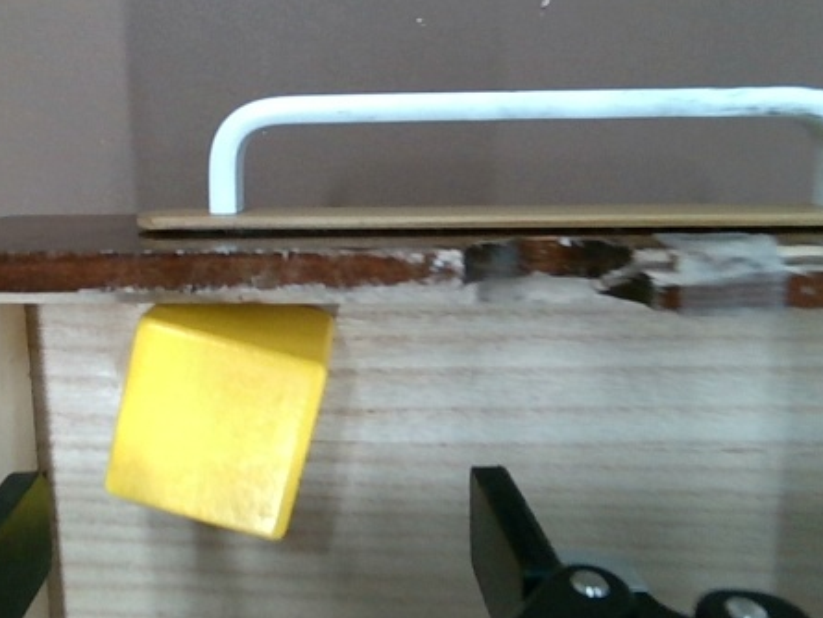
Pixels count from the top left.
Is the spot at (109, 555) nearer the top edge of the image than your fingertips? No.
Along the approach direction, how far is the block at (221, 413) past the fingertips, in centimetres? About 1.5 cm, forward only.
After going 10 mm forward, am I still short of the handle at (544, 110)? yes
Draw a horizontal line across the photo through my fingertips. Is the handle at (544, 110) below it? No.
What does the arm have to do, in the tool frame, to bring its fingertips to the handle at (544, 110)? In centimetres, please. Move 7.0 cm to the right, 8.5 cm up and 2.5 cm forward.
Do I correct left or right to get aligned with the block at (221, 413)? From what I can see, left.
